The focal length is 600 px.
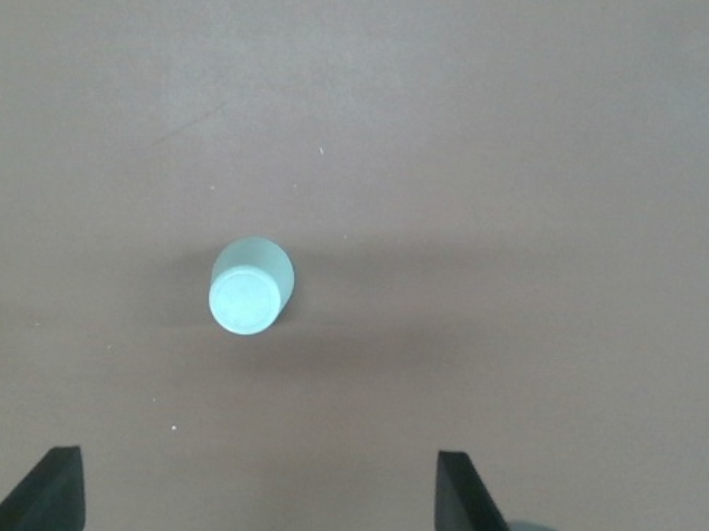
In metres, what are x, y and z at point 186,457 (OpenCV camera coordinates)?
(-0.165, 0.187, 0.578)

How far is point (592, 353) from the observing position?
58.9 cm

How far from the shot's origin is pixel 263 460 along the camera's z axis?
0.585m

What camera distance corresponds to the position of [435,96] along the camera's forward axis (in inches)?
20.82

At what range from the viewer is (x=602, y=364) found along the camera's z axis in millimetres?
592

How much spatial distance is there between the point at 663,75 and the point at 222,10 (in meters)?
0.390

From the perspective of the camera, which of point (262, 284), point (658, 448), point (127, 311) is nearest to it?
point (262, 284)

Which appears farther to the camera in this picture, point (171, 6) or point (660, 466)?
point (660, 466)

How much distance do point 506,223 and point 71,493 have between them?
473mm

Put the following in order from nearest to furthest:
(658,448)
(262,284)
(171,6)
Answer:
(262,284), (171,6), (658,448)

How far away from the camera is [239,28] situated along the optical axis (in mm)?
503

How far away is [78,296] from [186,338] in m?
0.108

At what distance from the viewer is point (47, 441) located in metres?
0.563

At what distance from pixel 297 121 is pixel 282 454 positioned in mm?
318

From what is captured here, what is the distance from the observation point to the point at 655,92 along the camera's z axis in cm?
54.4

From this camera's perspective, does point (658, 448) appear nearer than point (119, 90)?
No

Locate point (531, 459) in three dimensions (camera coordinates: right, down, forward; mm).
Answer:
(172, 189, 607)

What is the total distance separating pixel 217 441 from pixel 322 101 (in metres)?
0.337

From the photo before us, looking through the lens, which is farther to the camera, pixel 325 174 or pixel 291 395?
pixel 291 395

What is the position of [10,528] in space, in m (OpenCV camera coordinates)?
(-0.066, 0.050, 0.110)

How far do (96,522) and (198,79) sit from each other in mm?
443

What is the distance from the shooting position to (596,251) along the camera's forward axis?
569 millimetres

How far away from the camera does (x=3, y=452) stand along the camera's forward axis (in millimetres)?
562
